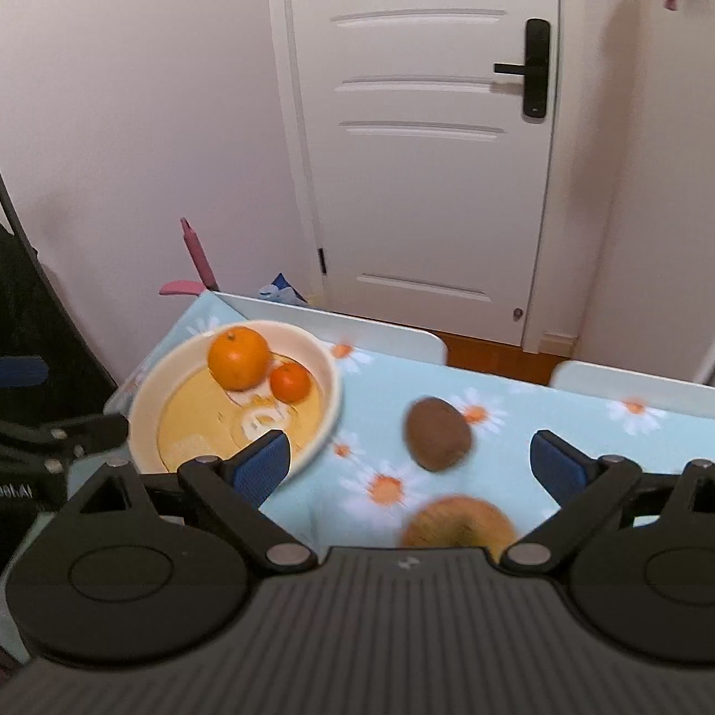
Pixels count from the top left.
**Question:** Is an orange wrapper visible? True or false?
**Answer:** false

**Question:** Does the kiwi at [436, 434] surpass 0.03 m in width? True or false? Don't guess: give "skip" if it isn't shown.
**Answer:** true

